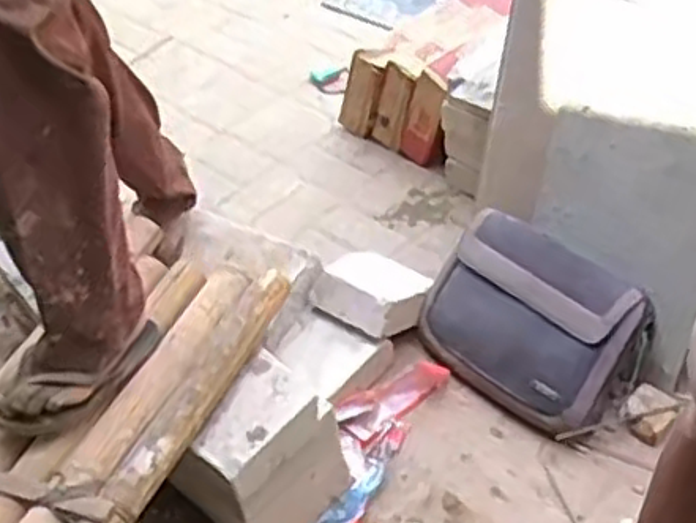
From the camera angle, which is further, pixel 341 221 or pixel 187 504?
pixel 341 221

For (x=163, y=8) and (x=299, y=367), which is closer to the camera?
(x=299, y=367)

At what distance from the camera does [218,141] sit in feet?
7.14

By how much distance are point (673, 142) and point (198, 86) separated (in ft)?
4.40

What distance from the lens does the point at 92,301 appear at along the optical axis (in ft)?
3.77

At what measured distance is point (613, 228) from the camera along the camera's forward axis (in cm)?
151.9

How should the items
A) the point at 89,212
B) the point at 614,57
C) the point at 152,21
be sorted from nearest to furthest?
the point at 89,212 < the point at 614,57 < the point at 152,21

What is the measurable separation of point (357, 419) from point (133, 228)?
1.616 ft

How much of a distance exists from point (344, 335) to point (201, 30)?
1256 millimetres

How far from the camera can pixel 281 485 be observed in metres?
1.38

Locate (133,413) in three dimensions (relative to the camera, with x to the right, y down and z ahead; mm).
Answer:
(-281, 198, 1242)

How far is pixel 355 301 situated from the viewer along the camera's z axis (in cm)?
164.3

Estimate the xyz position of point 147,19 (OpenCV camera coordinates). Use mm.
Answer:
(-541, -652, 2571)

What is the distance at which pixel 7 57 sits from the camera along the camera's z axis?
37.22 inches

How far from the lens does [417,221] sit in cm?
199.1

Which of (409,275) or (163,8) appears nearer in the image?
(409,275)

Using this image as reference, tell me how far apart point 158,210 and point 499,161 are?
0.66 meters

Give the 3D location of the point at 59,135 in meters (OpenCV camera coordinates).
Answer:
(-0.305, -0.134, 1.010)

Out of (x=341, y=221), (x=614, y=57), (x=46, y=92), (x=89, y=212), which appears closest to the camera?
(x=46, y=92)

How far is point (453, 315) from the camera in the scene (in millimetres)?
1656

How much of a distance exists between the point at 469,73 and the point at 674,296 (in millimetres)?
619

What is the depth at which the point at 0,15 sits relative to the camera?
0.92 meters

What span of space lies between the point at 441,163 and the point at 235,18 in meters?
0.93
